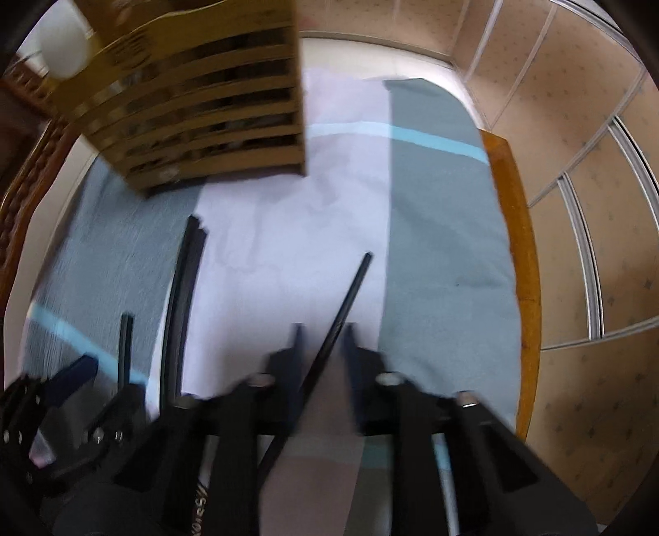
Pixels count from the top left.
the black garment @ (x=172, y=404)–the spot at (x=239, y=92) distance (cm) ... can't see any black garment
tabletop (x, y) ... (x=515, y=248)
